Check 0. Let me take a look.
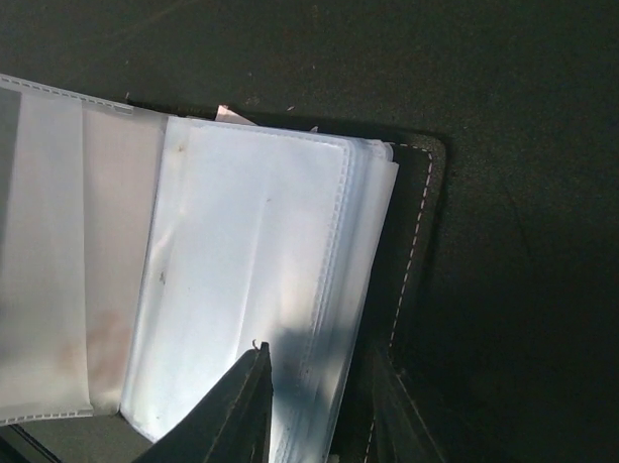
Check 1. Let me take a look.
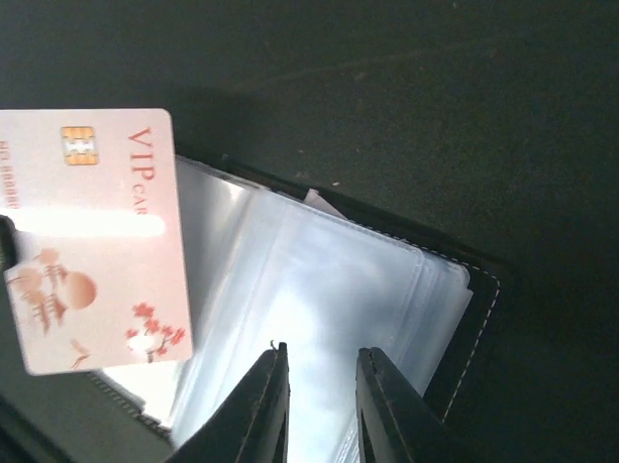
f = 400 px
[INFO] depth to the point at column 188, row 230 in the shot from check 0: 11.3 cm
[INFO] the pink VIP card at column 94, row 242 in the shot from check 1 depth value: 11.8 cm
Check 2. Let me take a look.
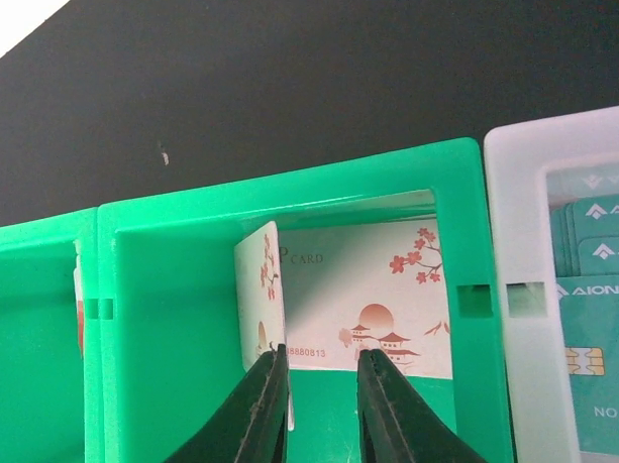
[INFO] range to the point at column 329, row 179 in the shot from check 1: 13.1 cm
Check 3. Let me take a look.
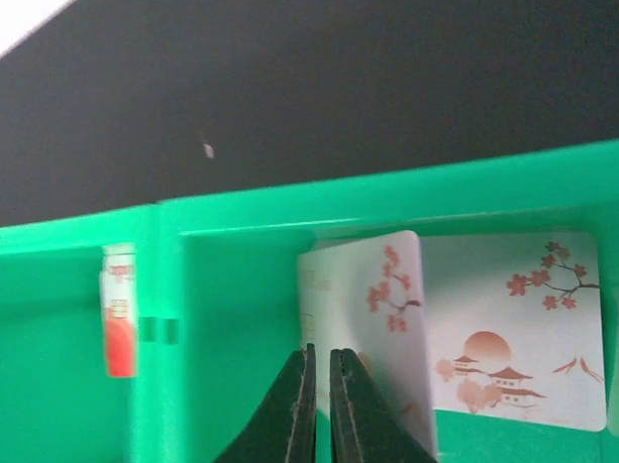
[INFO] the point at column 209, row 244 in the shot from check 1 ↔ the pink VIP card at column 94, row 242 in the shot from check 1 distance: 3.6 cm
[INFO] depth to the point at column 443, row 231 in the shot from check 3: 12.1 cm
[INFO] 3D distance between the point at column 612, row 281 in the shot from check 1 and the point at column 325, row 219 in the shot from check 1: 7.5 cm
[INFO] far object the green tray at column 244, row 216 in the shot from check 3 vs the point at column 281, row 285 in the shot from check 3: The point at column 281, row 285 in the shot from check 3
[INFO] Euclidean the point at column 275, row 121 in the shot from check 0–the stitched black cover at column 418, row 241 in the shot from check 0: 5.2 cm
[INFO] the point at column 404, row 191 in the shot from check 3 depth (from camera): 7.8 cm
